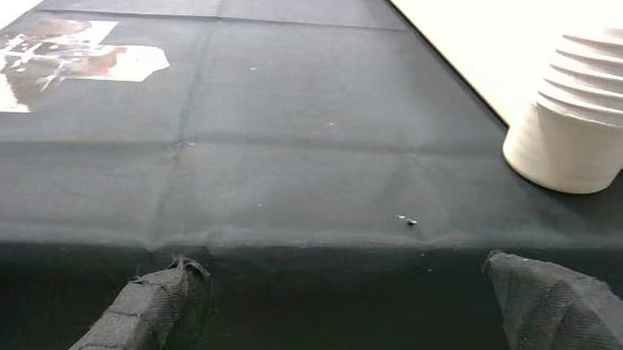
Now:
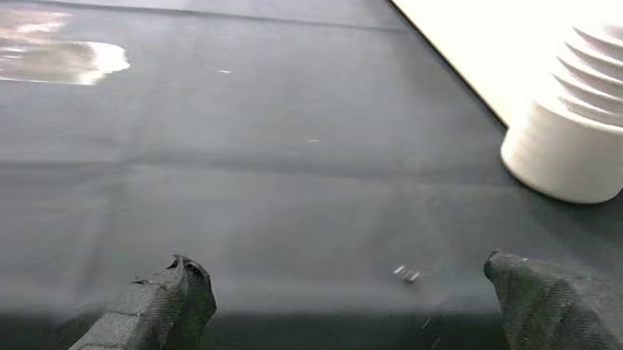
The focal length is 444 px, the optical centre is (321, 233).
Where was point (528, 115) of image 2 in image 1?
[526, 115]
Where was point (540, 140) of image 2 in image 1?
[535, 137]
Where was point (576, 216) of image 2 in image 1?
[570, 205]
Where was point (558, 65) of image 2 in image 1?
[550, 69]
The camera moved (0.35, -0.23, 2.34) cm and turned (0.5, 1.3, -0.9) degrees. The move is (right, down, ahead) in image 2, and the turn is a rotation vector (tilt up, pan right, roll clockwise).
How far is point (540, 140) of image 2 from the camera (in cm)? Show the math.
Match in image 1: (535, 137)
Lens distortion: small
With the camera's turn undone = (535, 137) rotated by (-0.5, -1.3, 0.9) degrees = (524, 145)
Disparity in x = 524 - 540 = -16 px
Pixels from centre = 524 - 321 = 203 px
Depth = (focal length · move right - pixels from centre · move ahead) / disparity = (444 · 0.35 - 203 · 2.34) / (-16) = (155.4 - 475.02) / (-16) = -319.62 / (-16) = 20.0 cm
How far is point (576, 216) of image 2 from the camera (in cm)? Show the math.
Match in image 1: (570, 205)
Lens distortion: small
With the camera's turn undone = (570, 205) rotated by (-0.5, -1.3, 0.9) degrees = (557, 213)
Disparity in x = 557 - 576 = -19 px
Pixels from centre = 557 - 321 = 236 px
Depth = (focal length · move right - pixels from centre · move ahead) / disparity = (444 · 0.35 - 236 · 2.34) / (-19) = (155.4 - 552.24) / (-19) = -396.84 / (-19) = 20.9 cm
